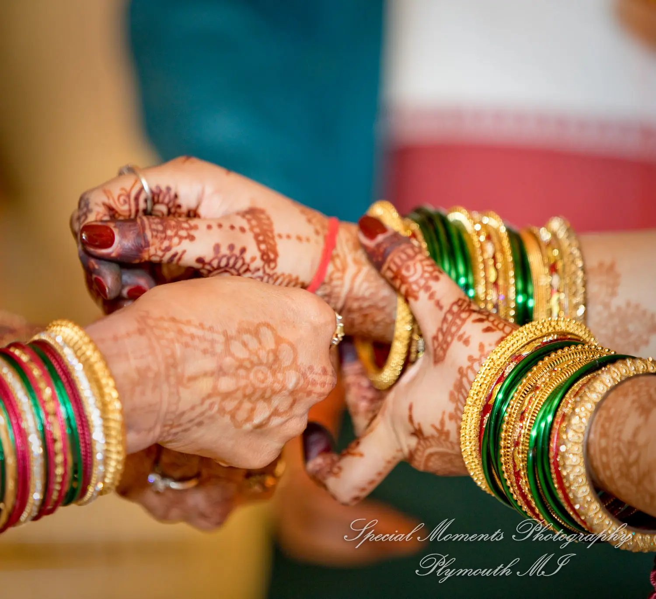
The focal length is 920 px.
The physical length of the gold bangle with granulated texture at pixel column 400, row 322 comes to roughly 7.2 cm.
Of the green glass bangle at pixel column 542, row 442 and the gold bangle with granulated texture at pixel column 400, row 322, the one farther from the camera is the gold bangle with granulated texture.
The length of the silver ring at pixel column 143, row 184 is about 2.0 cm.
